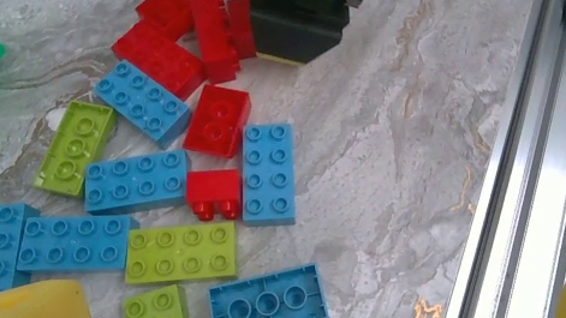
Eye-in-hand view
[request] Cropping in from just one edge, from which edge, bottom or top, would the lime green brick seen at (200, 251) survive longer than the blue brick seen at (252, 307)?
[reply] Bottom.
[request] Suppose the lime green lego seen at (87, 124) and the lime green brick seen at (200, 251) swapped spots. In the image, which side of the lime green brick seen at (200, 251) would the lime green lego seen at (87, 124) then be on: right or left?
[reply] Right.
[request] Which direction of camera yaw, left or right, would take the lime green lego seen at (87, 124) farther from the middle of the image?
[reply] Right.
